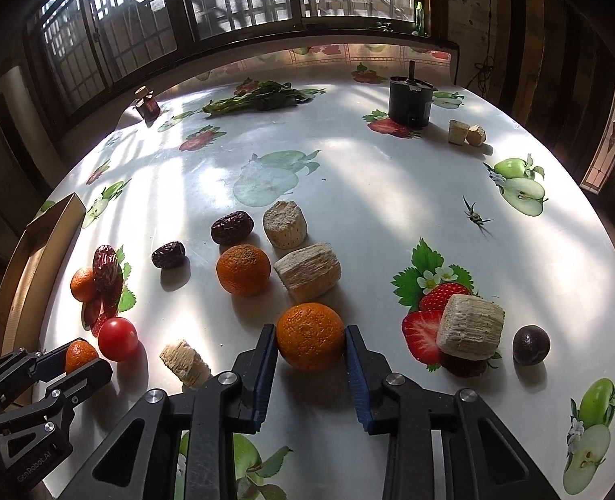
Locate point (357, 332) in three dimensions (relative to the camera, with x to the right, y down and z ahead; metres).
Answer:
(0.023, 0.037, 0.105)

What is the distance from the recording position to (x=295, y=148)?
0.834ft

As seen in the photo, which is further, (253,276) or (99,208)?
(99,208)

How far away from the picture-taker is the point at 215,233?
169 mm

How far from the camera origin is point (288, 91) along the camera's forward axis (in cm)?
34.5

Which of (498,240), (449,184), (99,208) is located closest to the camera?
(498,240)

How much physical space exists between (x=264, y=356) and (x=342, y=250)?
0.095 metres

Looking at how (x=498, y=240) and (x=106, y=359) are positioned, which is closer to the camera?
(x=106, y=359)

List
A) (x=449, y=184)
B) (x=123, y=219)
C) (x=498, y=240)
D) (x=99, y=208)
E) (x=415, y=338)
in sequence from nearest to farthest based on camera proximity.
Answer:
(x=415, y=338) < (x=498, y=240) < (x=449, y=184) < (x=123, y=219) < (x=99, y=208)

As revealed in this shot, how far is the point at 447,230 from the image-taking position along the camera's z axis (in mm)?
165

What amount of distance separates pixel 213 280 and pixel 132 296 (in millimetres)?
76

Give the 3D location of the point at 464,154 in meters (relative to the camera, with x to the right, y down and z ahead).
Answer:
(0.181, -0.114, 0.231)

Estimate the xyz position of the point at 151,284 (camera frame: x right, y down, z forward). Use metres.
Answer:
(-0.121, 0.025, 0.164)

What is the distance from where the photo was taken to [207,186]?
0.230 m

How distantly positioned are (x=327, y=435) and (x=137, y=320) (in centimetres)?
14.9

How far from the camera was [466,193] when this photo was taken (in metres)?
0.189

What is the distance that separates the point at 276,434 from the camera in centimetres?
9.8

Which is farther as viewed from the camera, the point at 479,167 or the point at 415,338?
the point at 479,167

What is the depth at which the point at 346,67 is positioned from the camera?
0.440 meters

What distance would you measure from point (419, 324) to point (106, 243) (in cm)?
29.6

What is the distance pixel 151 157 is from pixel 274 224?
0.297m

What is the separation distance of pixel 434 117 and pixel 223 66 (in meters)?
0.509

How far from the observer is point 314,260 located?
0.428ft
